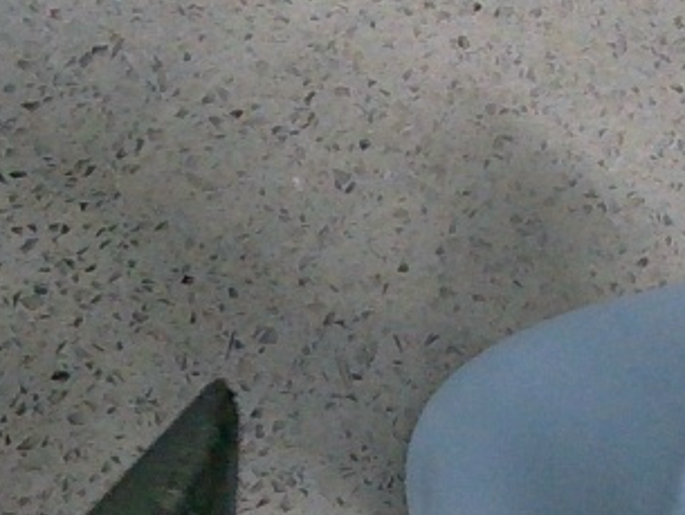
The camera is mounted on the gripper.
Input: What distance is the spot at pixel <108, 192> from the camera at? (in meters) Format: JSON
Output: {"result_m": 0.162}
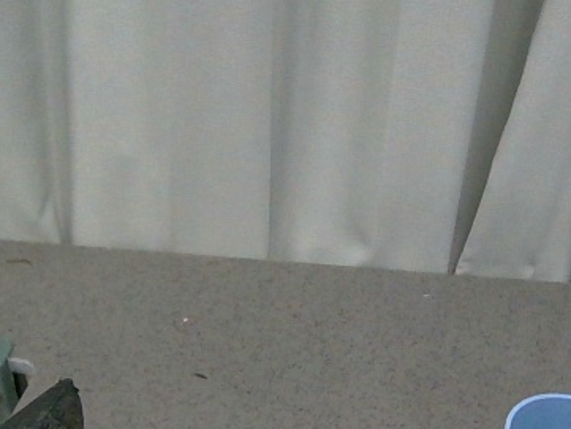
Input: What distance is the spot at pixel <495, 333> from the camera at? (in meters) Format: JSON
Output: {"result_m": 0.568}
